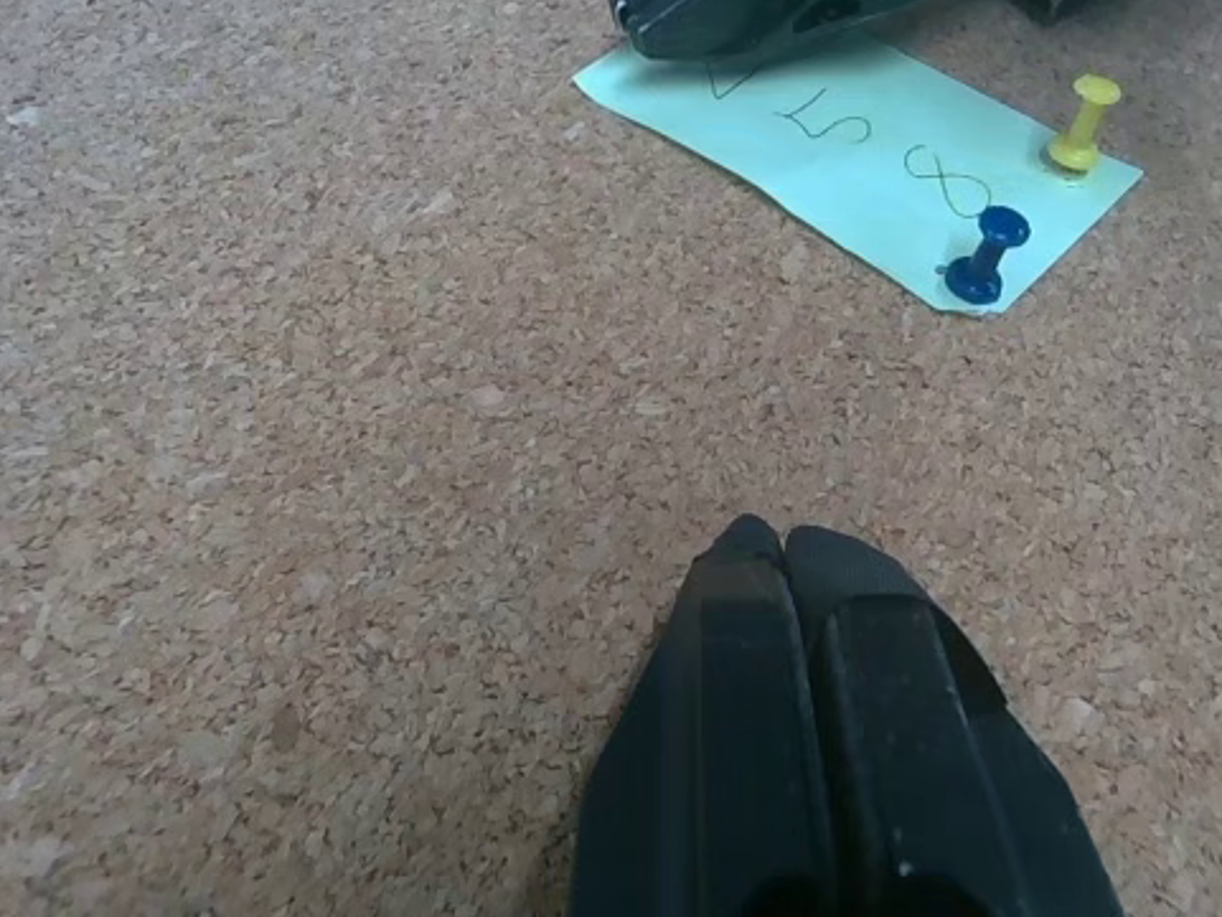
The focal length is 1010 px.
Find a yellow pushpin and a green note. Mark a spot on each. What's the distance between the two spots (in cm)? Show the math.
Yellow pushpin: pixel (1083, 123), depth ≈ 14.8 cm
Green note: pixel (865, 143), depth ≈ 15.4 cm
Gap in the image plane ≈ 3.2 cm
Depth gap = 15.4 - 14.8 = 0.6 cm
Distance = sqrt(gap in the image plane^2 + depth gap^2) = sqrt(3.2^2 + 0.6^2) = 3.3 cm
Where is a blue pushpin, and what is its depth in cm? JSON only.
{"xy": [987, 260], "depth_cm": 13.1}
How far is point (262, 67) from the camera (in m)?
0.152
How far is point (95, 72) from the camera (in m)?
0.148
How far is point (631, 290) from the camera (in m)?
0.131
